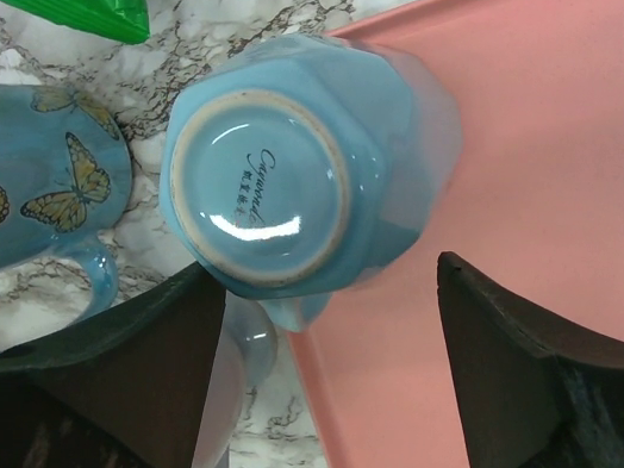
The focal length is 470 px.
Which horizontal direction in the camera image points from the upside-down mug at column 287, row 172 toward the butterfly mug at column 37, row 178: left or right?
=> left
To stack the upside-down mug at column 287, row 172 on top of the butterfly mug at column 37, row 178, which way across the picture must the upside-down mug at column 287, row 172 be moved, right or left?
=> left
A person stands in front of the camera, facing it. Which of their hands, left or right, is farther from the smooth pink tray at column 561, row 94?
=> right
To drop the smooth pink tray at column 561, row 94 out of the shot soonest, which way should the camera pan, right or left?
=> left
